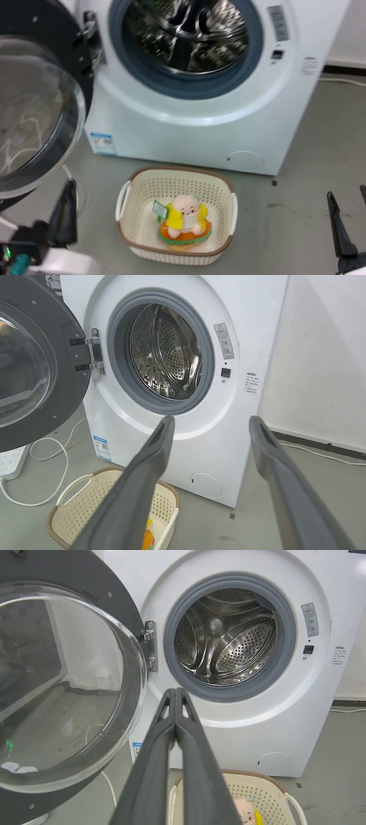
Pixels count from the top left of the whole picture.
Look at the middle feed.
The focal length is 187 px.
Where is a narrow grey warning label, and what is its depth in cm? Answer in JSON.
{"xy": [224, 340], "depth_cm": 43.4}
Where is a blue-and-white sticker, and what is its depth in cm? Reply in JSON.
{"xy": [102, 447], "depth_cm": 74.9}
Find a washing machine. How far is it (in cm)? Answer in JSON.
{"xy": [231, 305], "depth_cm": 38.3}
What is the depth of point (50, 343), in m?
0.466
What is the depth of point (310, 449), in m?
0.992
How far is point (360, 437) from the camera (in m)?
0.905
